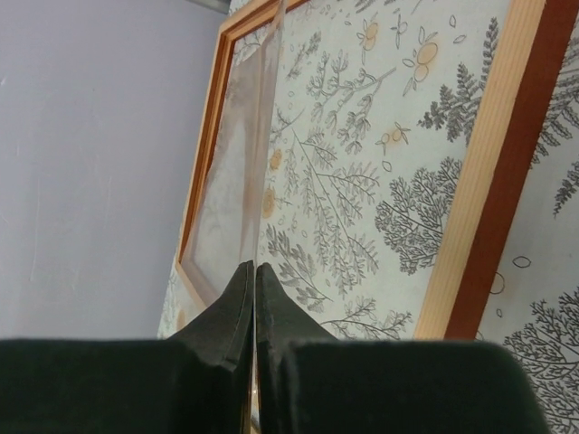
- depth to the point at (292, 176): 0.320 metres
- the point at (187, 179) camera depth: 0.655 metres
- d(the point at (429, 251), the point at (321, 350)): 0.171 metres
